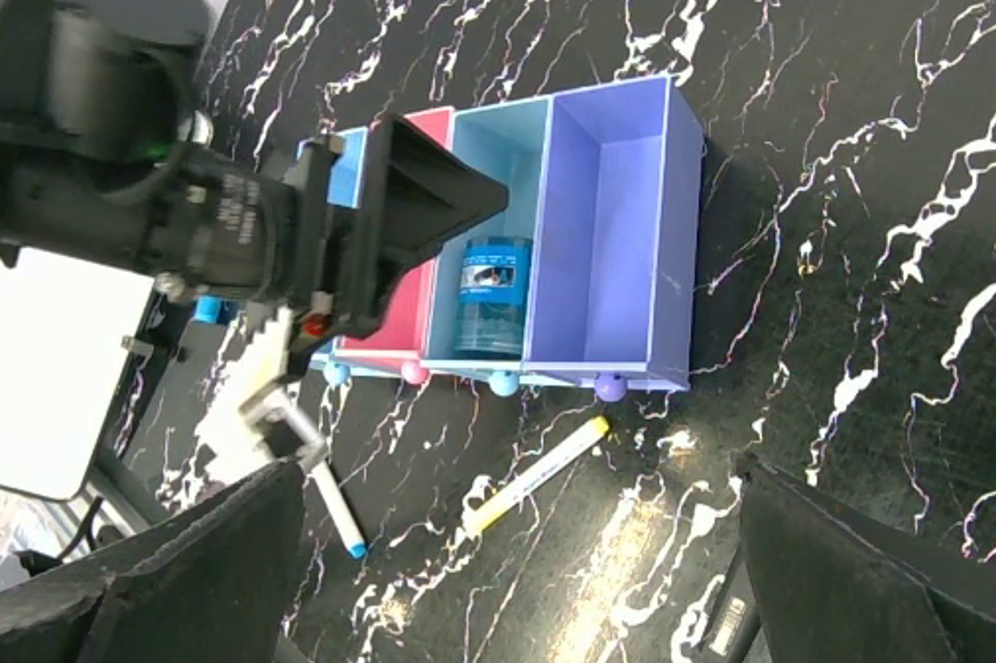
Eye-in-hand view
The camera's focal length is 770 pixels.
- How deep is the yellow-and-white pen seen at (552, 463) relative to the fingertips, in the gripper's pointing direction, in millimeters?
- 199 millimeters more.
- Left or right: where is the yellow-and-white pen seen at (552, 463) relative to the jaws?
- Right, I think.
